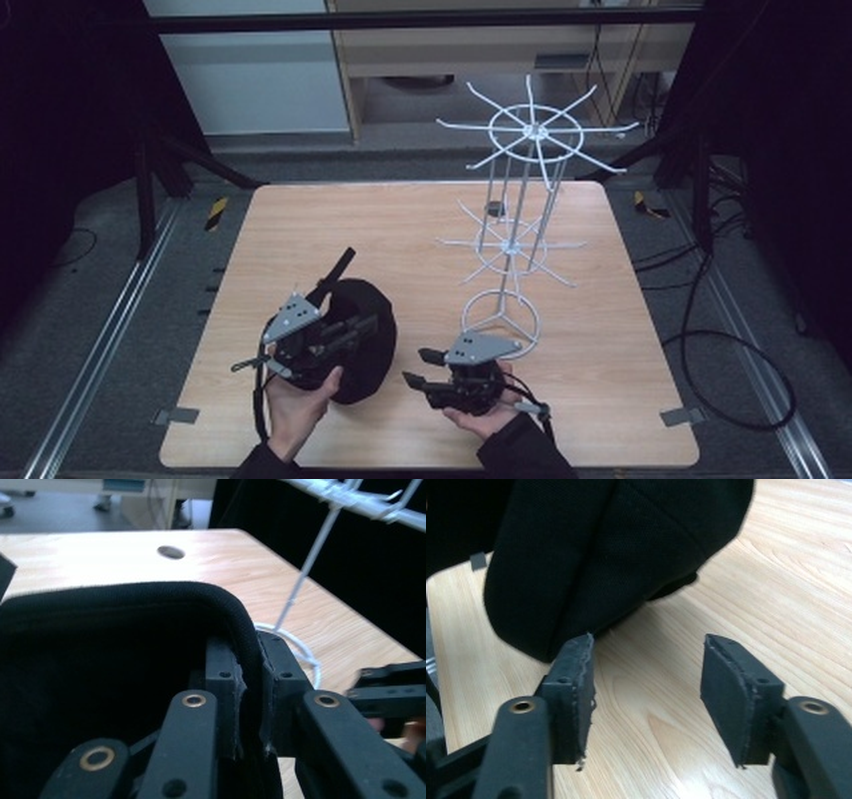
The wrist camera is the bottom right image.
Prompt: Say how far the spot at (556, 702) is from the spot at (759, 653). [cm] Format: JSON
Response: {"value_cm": 19.2}

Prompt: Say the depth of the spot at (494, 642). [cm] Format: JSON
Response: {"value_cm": 26.8}

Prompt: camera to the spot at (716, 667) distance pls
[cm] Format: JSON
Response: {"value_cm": 9.2}

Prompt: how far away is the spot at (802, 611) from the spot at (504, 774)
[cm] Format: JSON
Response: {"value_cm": 26.8}

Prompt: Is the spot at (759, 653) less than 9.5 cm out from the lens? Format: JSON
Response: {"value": false}

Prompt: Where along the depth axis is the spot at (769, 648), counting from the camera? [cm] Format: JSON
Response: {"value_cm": 22.9}

